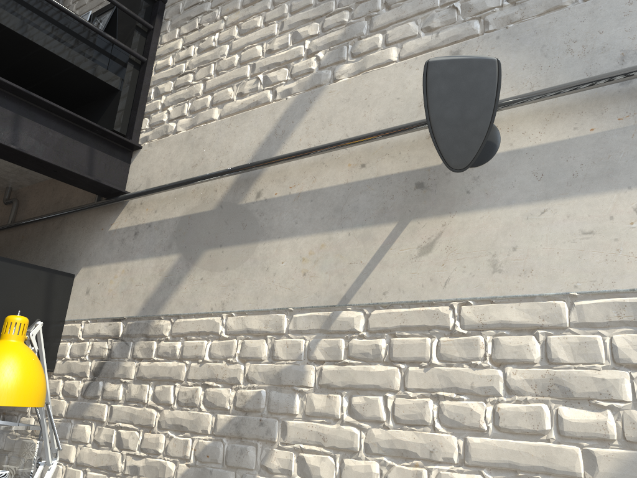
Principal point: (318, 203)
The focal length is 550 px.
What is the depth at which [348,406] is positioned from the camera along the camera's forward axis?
4.93ft

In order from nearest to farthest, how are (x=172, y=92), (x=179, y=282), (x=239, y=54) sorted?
(x=179, y=282)
(x=239, y=54)
(x=172, y=92)

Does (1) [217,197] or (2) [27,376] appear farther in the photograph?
(1) [217,197]

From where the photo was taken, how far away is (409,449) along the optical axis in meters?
1.36

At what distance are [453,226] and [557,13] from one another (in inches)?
25.6

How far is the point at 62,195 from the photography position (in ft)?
9.08

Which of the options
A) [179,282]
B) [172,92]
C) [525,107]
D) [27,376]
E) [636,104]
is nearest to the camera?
[27,376]

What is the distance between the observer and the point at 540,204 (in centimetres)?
137

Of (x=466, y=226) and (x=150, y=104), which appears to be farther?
(x=150, y=104)

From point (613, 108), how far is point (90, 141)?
1.97 meters

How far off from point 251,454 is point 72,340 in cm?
111

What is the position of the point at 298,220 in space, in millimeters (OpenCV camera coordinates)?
(-66, 55, 1809)

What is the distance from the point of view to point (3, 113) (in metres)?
2.06

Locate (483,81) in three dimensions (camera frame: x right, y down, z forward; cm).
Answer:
(38, -28, 126)

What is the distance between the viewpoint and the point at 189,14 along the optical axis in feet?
8.59

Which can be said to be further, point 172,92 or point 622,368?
point 172,92

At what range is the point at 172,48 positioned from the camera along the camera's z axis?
2.61 meters

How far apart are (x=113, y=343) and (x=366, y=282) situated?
3.77 feet

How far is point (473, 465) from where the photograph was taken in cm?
127

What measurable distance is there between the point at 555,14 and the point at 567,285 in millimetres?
750

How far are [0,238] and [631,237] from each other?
3022 mm

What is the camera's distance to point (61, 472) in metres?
2.09

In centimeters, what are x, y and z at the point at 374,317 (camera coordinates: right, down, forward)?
(15, 32, 153)
